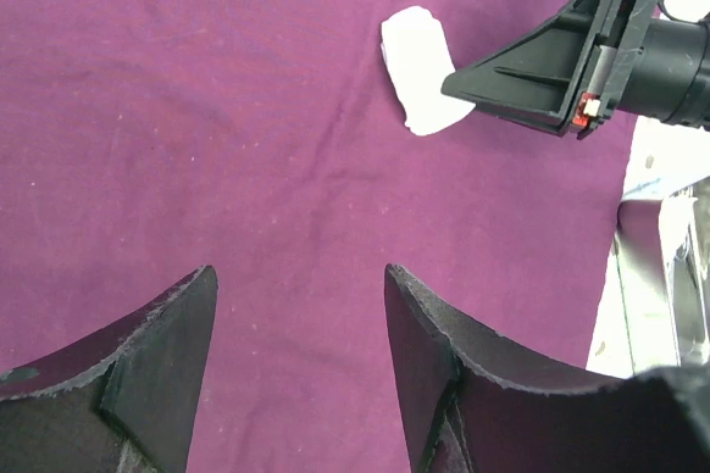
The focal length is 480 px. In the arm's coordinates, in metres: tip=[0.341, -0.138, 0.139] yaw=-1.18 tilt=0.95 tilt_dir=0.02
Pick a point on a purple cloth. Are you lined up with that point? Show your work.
Purple cloth: pixel (164, 99)
Spot straight below the gripper: (205, 242)
Gap right in the image: about -0.023 m
Gap up in the image: about 0.075 m
Image right, in the arm's axes = (cos(yaw), sin(yaw)) = (cos(-1.18), sin(-1.18)) = (0.381, -0.925)
Image up, in the arm's axes = (-sin(yaw), cos(yaw)) = (0.925, 0.381)
Move = gap right * image right + gap up * image up = -0.023 * (0.381, -0.925) + 0.075 * (0.925, 0.381) = (0.061, 0.050) m
New position = tip + move = (0.341, -0.138) + (0.061, 0.050) = (0.402, -0.088) m
Length of the move = sqrt(0.061^2 + 0.050^2) = 0.079 m
Lined up (within 0.02 m)? 0.079 >= 0.02, so no
